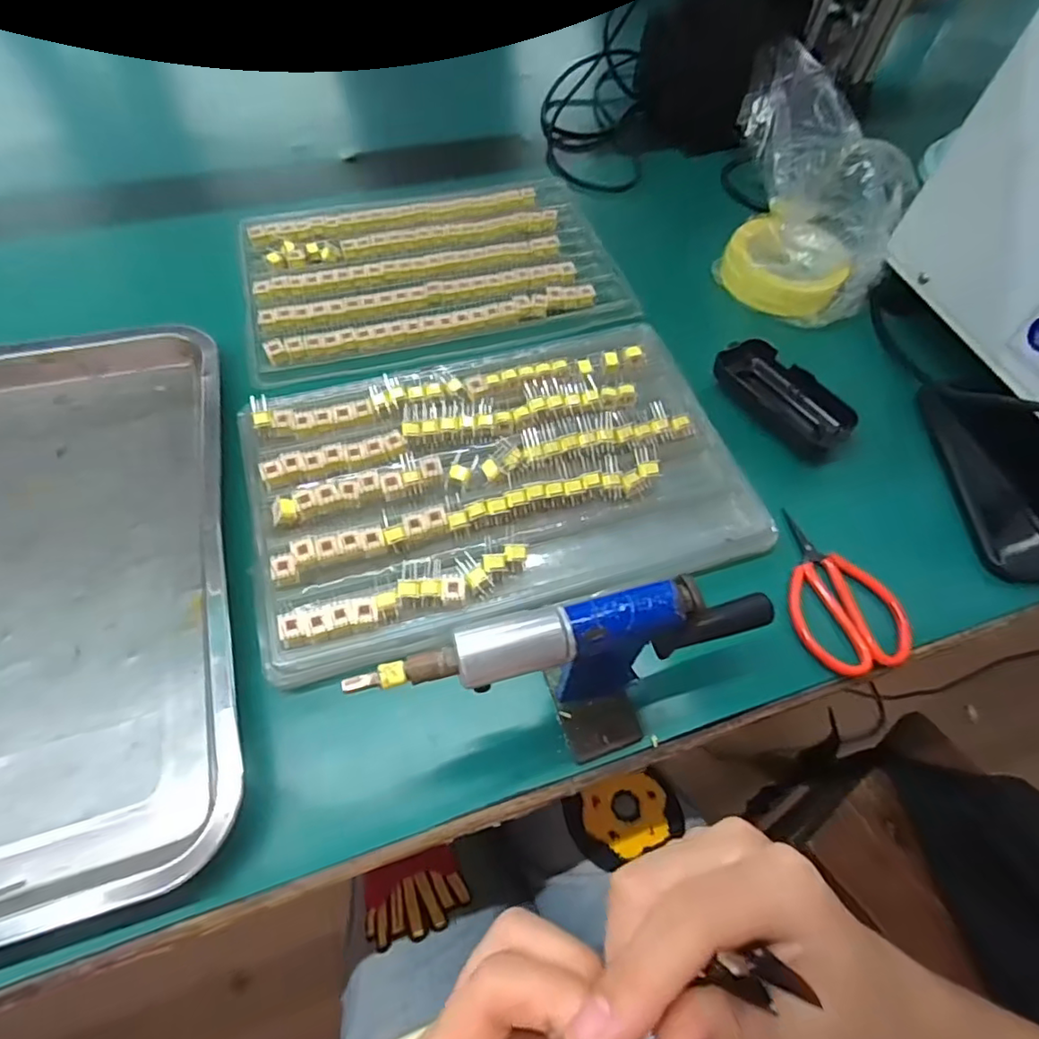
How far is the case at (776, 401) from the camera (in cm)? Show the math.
Opposite edges: (721, 350), (841, 448)
Physical span ≈ 12.2 cm
Apparent span = √((841 − 721)² + (448 − 350)²) = 155 px
Focal length ≈ 580 px
Distance = focal length × physical span ÷ apparent span = 580 × 12.2 ÷ 155 = 45.7 cm
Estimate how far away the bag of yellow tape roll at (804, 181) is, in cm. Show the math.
Opposite edges: (822, 65), (743, 305)
Physical span ≈ 23.7 cm
Apparent span = √((822 − 743)² + (305 − 65)²) = 253 px
Distance = focal length × physical span ÷ apparent span = 580 × 23.7 ÷ 253 = 54.3 cm
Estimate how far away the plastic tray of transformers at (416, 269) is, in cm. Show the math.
Opposite edges: (248, 330), (623, 277)
Physical span ≈ 33.8 cm
Apparent span = √((623 − 248)² + (330 − 277)²) = 379 px
Distance = focal length × physical span ÷ apparent span = 580 × 33.8 ÷ 379 = 51.7 cm
